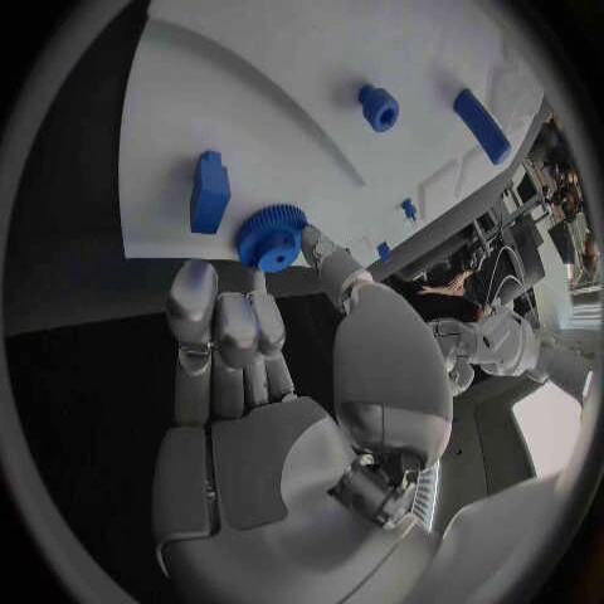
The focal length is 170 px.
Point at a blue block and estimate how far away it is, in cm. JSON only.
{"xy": [210, 191], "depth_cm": 5.4}
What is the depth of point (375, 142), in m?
0.085
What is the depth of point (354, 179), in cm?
11.3
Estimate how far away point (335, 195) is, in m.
0.124
